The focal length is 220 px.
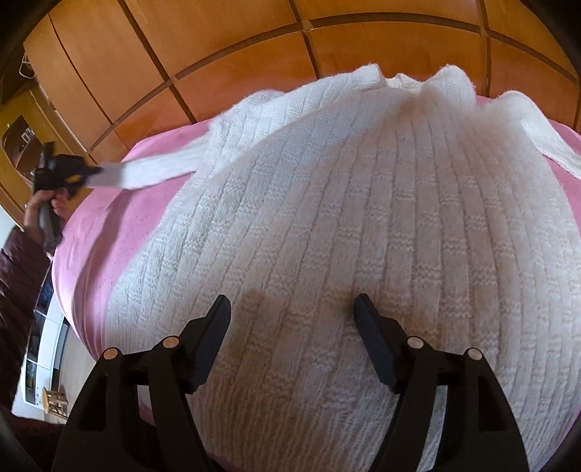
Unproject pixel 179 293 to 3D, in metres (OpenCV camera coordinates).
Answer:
(-0.074, 0.035, 0.138)

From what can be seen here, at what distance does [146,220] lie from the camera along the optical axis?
263 mm

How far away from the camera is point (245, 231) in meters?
0.150

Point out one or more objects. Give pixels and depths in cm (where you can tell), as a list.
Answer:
- pink cloth [120, 225]: 28.7 cm
- sleeve [145, 174]: 31.0 cm
- dark brown cushion [18, 283]
- white knitted sweater [345, 225]: 13.0 cm

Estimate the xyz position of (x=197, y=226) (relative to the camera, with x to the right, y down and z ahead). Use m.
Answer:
(-0.068, -0.012, 0.162)

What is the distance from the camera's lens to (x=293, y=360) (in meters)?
0.100

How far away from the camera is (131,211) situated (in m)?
0.295

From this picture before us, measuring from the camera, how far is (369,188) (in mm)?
138

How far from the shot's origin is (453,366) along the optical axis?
0.178ft

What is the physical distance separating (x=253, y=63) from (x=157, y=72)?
26.3cm

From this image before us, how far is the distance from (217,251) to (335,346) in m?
0.098

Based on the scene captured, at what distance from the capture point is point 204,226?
0.161 m

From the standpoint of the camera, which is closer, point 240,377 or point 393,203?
point 240,377

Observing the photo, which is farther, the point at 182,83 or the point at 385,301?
the point at 182,83

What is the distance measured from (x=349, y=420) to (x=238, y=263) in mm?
111

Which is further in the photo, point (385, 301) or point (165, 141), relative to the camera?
point (165, 141)

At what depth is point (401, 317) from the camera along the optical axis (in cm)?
9.4
